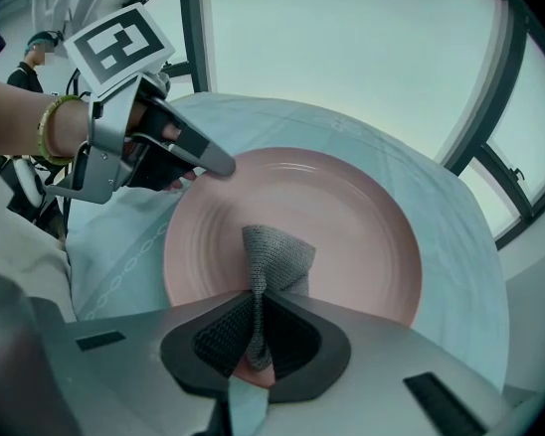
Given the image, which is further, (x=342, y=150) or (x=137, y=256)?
(x=342, y=150)

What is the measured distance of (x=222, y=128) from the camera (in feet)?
1.00

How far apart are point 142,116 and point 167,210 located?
0.11 meters

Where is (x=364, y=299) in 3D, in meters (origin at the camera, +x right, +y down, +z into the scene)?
(0.088, 0.076, 0.121)

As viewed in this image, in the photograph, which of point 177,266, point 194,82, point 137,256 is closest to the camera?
point 177,266

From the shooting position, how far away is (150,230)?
0.479ft

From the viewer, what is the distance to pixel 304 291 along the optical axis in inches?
5.03

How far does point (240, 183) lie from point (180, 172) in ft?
0.24

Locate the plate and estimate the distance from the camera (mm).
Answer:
(359, 232), 163 mm

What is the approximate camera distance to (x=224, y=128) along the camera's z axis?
306 millimetres

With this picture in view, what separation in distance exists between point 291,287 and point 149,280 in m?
0.14

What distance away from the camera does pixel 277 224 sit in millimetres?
164

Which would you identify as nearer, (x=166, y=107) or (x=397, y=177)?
(x=166, y=107)

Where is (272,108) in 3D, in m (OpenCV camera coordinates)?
(0.004, -0.347, 0.415)

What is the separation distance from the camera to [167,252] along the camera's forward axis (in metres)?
0.10

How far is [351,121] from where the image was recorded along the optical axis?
1.388 feet

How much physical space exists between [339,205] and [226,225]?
14.0cm

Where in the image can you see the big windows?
[359, 45]

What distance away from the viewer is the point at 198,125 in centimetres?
31.7
